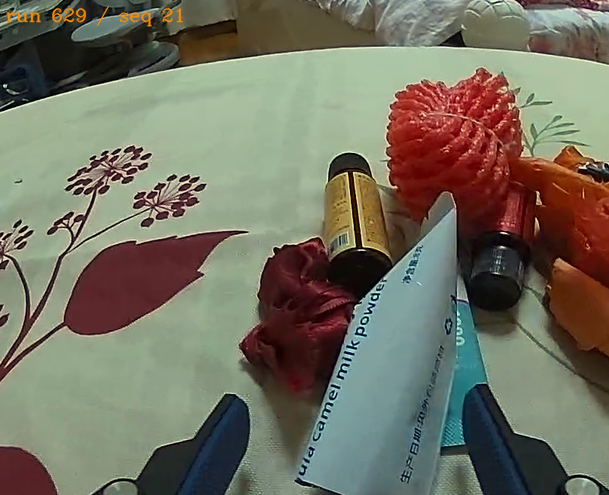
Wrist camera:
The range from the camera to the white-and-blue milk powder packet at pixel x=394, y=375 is 4.3 inches.
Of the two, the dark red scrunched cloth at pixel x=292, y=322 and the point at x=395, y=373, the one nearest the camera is the point at x=395, y=373.
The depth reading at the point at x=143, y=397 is 5.8 inches.
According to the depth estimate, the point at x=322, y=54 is 14.5 inches from the camera.
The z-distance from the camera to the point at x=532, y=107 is 10.9 inches.
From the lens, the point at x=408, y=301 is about 4.7 inches away.
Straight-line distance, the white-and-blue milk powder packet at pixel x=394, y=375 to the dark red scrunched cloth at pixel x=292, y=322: 1.7 inches.
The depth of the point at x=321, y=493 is 4.6 inches.
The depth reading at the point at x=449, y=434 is 4.8 inches.
